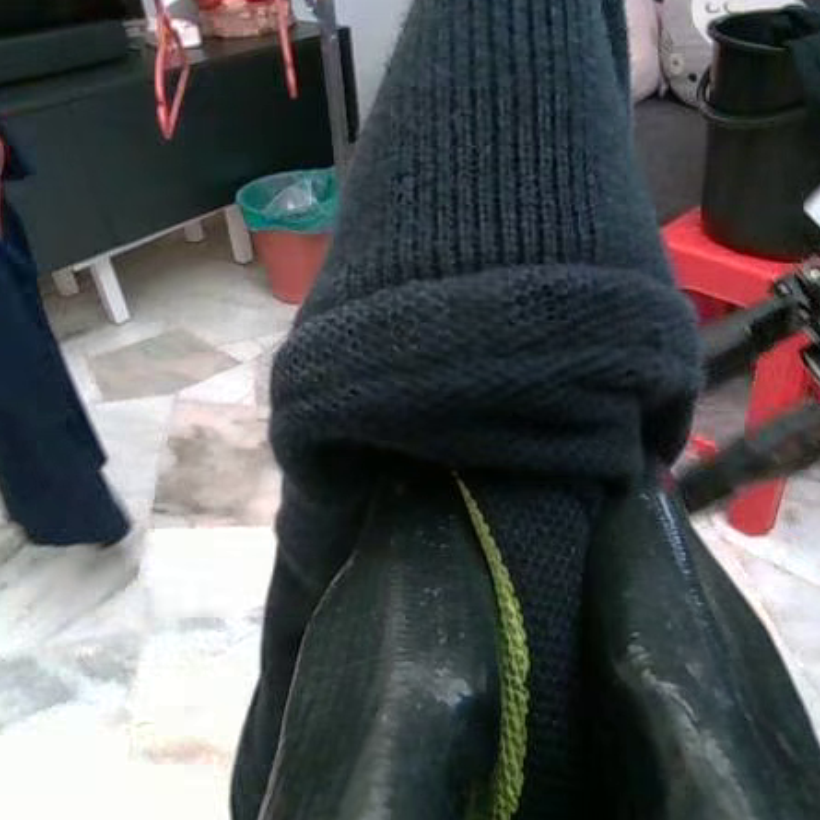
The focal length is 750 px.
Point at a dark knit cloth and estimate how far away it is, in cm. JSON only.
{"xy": [496, 332], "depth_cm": 6.6}
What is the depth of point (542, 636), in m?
0.07
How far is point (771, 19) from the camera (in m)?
1.02
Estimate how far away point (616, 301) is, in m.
0.07
